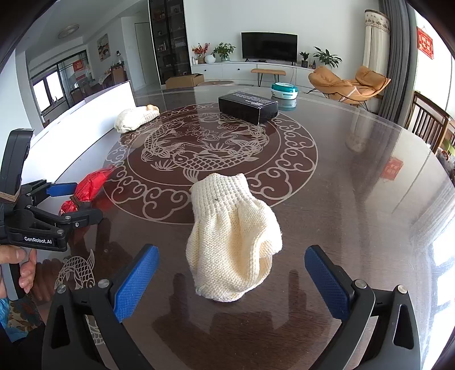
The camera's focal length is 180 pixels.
The distance from the camera to the cream cloth at (234, 239) is 105 mm.
Width-wise, the cream cloth at (234, 239) comes in at 58 mm.
The 3D distance between the black box at (256, 109) and the cream cloth at (234, 239) comes to 233 mm.
